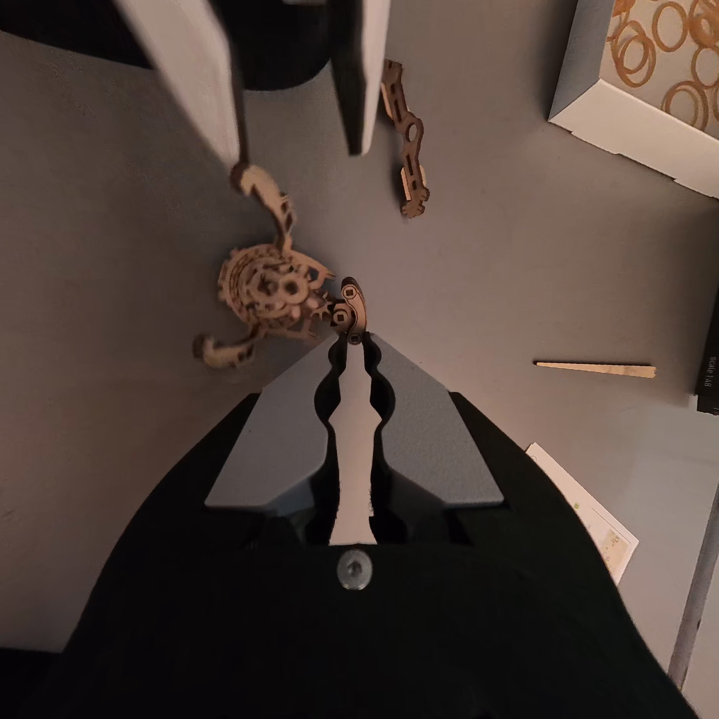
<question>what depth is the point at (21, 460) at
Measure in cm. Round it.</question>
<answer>Approximately 15 cm.</answer>
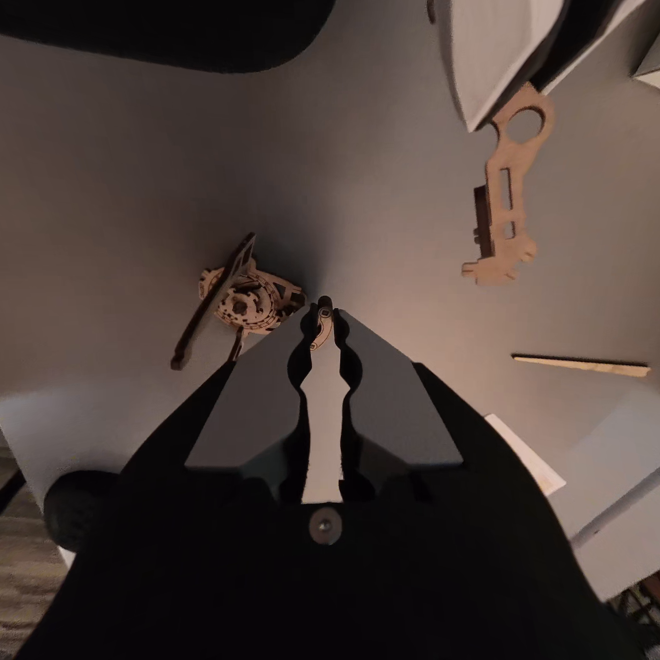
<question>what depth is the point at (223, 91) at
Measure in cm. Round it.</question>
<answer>Approximately 13 cm.</answer>
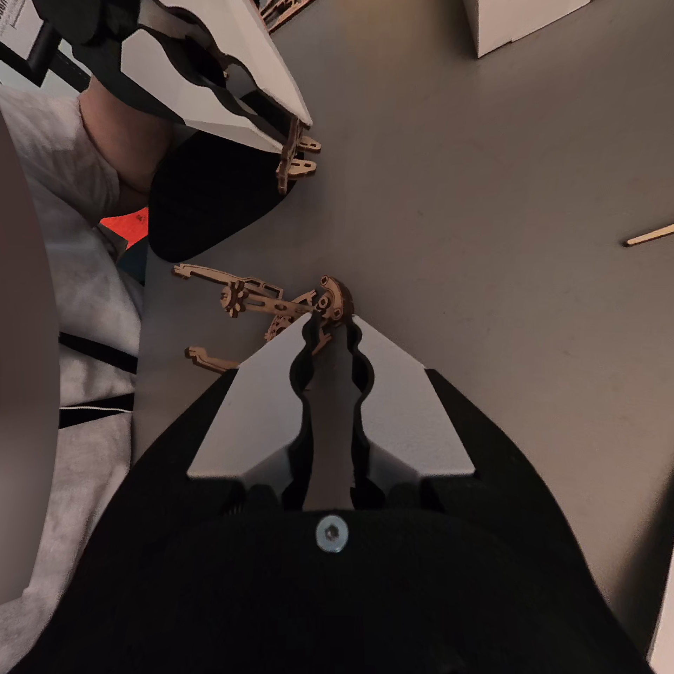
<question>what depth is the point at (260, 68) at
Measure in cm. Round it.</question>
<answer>Approximately 14 cm.</answer>
